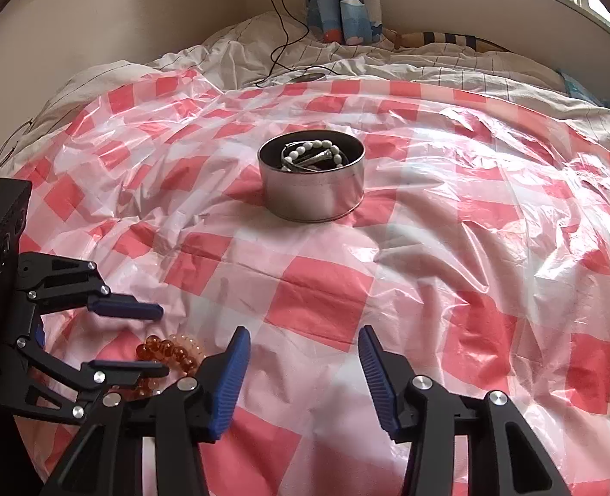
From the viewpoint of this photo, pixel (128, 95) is 373mm away.
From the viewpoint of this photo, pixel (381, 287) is 162mm away.
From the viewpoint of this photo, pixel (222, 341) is 160mm away.
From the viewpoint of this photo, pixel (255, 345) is 152mm away.
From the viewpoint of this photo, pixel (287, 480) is 87mm away.
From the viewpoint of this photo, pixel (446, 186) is 214mm away.
